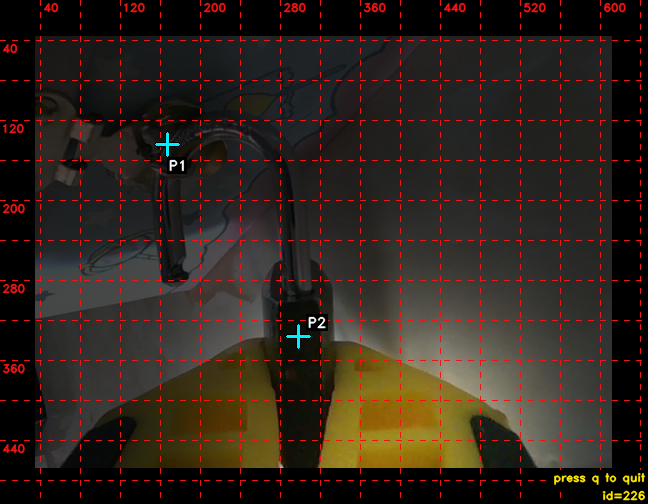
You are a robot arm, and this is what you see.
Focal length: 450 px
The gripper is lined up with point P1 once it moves 2 cm left and 5 cm up.
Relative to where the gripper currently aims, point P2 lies 0 cm right and 2 cm up.
